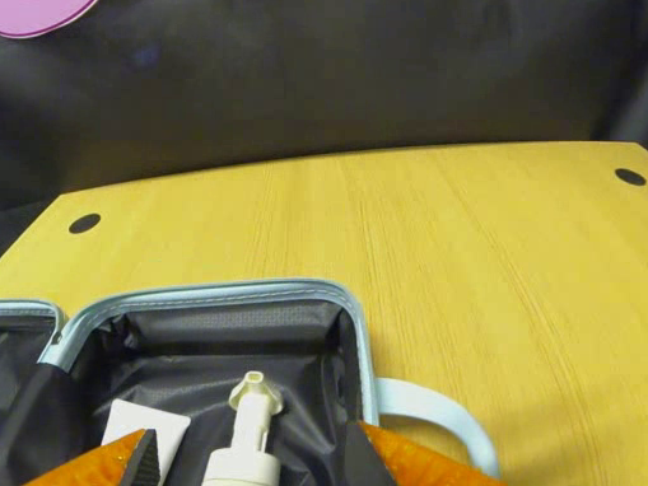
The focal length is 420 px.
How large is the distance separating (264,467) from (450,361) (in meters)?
0.18

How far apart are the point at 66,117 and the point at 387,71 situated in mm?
526

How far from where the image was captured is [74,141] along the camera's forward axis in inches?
22.77

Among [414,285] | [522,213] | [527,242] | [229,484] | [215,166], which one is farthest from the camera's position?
[215,166]

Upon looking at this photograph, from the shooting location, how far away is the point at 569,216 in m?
0.48

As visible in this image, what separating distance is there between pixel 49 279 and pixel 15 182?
31.6 centimetres

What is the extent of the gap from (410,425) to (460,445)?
4.2cm

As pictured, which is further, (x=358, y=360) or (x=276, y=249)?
(x=276, y=249)

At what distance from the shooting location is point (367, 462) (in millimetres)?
116

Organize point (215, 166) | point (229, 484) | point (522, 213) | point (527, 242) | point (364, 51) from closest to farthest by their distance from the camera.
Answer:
point (229, 484) → point (527, 242) → point (522, 213) → point (364, 51) → point (215, 166)

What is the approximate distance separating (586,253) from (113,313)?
516 millimetres

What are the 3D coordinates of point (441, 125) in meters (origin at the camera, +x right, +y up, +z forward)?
(0.206, 0.225, 0.652)

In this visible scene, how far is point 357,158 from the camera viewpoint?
0.66 metres

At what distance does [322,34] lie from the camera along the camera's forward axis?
537mm

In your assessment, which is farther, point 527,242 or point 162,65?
point 162,65

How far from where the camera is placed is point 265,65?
0.56m

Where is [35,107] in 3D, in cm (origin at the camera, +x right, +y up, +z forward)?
(-46.6, 27.2, 52.0)

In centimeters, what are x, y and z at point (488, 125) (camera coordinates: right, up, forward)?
(29.9, 23.4, 65.7)

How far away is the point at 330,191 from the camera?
574mm

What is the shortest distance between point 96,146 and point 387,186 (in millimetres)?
479

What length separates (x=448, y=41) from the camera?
558 millimetres

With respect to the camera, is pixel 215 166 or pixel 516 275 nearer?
pixel 516 275

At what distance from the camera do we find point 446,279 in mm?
407
